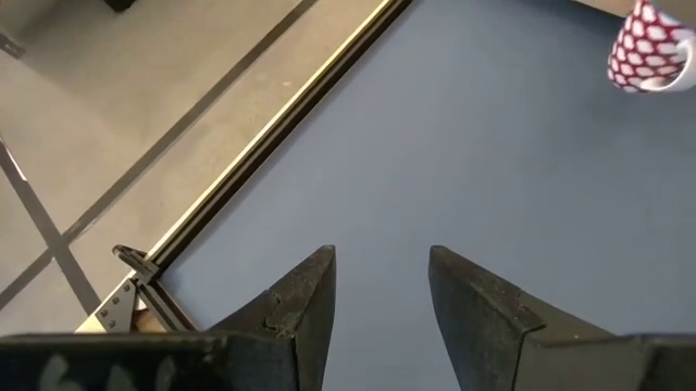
> What forward distance along the gripper's pointing direction separates the fingertips from the red-and-white patterned mug located at (650, 64)? Spell it out.
Twenty-three centimetres.
> Give the horizontal offset in the image from the fingertips to the red-and-white patterned mug located at (650, 64). Spell it out.
Right twenty-five centimetres.
> For alignment with the red-and-white patterned mug located at (650, 64), how much vertical motion in the tool frame does the gripper need? Spell it out.
Up six centimetres.
